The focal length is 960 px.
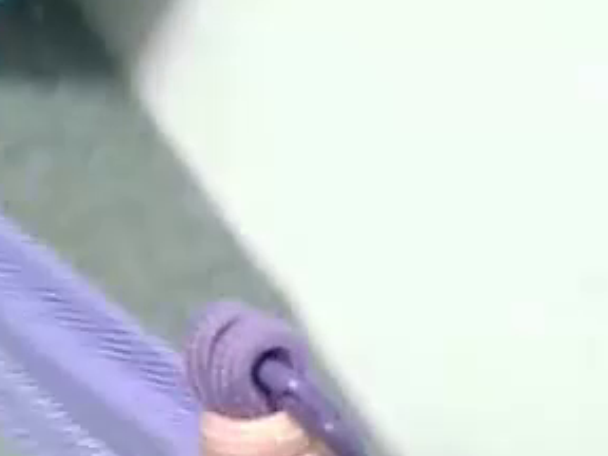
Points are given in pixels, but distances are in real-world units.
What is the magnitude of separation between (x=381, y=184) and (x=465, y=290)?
0.203 ft

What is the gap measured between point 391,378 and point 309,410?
35.5cm

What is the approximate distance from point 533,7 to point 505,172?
0.065 metres

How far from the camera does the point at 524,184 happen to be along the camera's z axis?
40.0cm

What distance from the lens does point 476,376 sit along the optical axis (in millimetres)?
436

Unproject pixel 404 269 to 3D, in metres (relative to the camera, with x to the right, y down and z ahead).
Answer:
(0.047, 0.019, 0.446)

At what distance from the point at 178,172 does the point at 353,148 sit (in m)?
0.120

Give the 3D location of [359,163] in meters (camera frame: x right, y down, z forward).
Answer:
(0.026, -0.029, 0.448)

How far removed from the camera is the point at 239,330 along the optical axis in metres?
0.113

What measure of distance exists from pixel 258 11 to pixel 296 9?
0.89 inches

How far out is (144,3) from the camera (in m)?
0.510

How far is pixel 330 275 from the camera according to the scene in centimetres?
47.3

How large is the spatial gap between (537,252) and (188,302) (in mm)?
173

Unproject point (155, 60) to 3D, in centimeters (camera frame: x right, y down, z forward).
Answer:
(-7.8, -8.7, 51.4)

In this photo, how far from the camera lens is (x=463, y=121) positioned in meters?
0.411

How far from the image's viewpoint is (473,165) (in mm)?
413

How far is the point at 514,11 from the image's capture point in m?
0.387

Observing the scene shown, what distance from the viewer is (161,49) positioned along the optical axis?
1.669 ft
